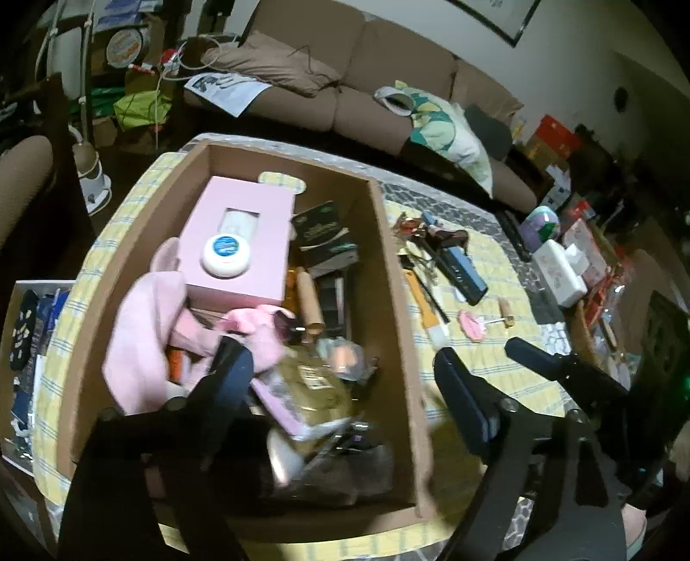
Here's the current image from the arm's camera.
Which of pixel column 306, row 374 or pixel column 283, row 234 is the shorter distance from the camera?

pixel column 306, row 374

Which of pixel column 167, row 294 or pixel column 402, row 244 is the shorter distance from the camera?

pixel column 167, row 294

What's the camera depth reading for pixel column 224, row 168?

approx. 29.3 cm

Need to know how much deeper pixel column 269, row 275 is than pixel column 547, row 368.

approx. 9.1 cm

